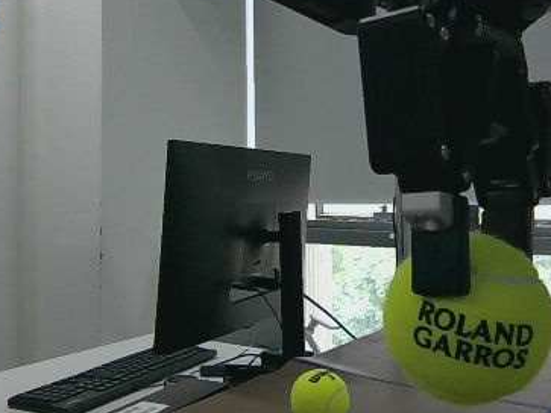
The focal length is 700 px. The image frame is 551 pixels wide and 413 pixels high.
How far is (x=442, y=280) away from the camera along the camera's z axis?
0.265m

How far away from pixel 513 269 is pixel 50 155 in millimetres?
2408

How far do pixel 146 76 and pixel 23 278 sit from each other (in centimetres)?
84.0

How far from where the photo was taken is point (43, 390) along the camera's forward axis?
1.289m

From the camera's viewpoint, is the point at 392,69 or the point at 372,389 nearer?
the point at 392,69

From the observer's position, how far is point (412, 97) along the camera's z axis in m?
0.244

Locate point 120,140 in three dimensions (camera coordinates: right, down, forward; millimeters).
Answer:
(-534, -229, 2470)

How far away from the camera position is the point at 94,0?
2.395m

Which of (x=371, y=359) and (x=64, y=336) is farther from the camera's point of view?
(x=64, y=336)

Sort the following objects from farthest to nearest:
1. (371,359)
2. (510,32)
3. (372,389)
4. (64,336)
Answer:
(64,336)
(371,359)
(372,389)
(510,32)

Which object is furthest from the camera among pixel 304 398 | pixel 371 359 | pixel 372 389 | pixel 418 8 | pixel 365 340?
pixel 365 340

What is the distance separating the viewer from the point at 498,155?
32.2 cm

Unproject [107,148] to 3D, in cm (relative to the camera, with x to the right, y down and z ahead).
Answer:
(-56.8, -19.9, 241.7)

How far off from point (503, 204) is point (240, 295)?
3.057 feet

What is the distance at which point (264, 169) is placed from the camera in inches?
51.08

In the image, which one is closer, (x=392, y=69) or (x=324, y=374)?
(x=392, y=69)

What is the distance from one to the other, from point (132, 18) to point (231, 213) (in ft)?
5.090

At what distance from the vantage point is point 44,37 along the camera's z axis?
251.3 centimetres

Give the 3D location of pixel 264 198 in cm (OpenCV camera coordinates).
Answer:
(-1.9, -1.6, 130.0)

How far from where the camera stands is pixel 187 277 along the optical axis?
1083 mm

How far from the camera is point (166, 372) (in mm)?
1410

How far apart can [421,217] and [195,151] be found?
85.5cm

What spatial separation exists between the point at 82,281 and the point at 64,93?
64.9 cm
